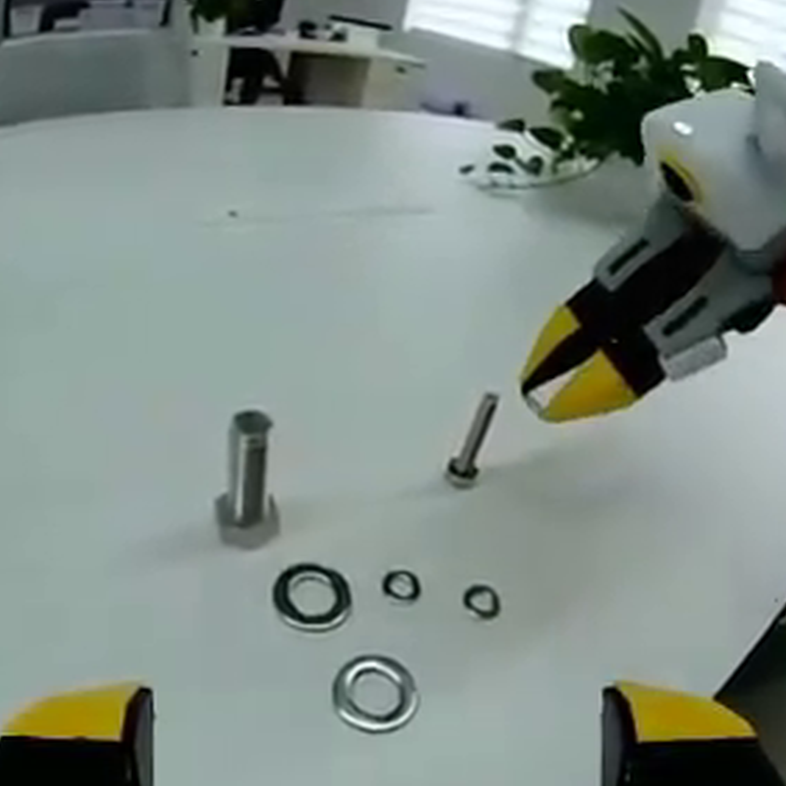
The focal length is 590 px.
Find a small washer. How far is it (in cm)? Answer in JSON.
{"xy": [291, 575], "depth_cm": 27.3}
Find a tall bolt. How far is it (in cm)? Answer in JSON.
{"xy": [458, 472], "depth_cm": 33.8}
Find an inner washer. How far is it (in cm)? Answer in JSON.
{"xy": [383, 667], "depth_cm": 24.6}
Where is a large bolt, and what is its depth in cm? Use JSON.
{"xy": [249, 522], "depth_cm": 27.8}
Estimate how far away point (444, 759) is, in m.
0.22
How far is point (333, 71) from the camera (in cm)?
277.1
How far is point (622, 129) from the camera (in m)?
0.80
